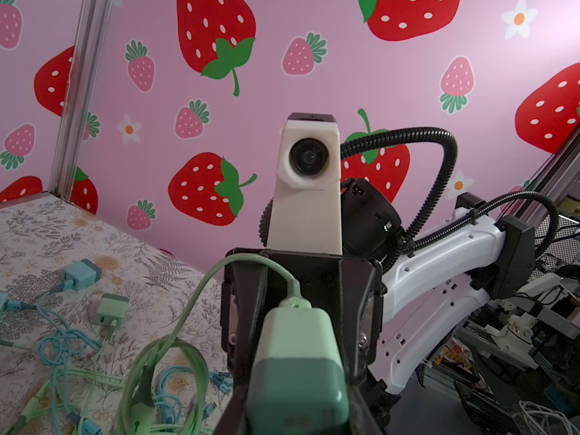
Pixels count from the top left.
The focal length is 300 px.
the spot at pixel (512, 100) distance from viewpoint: 0.615 m
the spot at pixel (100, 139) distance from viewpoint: 0.747 m
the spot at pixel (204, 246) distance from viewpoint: 0.791 m
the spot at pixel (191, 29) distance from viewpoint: 0.654 m
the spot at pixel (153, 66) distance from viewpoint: 0.684 m
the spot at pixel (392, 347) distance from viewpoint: 0.445 m
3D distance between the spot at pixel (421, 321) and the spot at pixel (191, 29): 0.686 m
